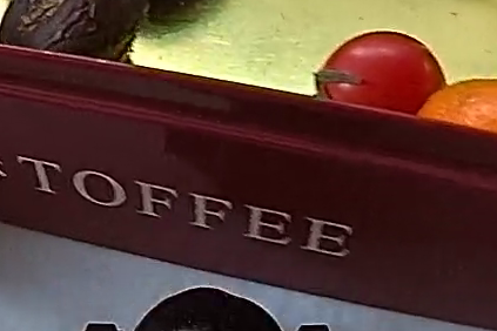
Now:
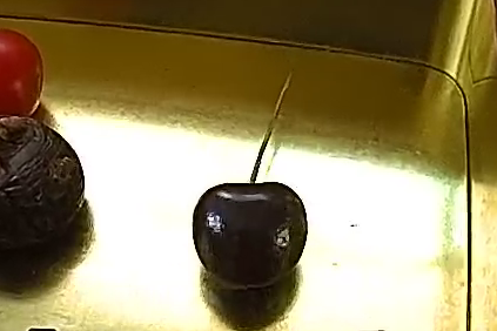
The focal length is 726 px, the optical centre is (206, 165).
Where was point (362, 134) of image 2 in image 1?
out of view
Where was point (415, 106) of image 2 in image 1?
out of view
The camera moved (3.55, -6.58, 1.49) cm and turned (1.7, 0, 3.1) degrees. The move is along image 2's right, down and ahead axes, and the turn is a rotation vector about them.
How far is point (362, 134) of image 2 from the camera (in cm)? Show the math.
In image 1: out of view, so can't triangulate
Depth ≈ 20.9 cm
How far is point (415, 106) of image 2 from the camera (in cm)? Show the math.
In image 1: out of view, so can't triangulate
Depth ≈ 21.5 cm
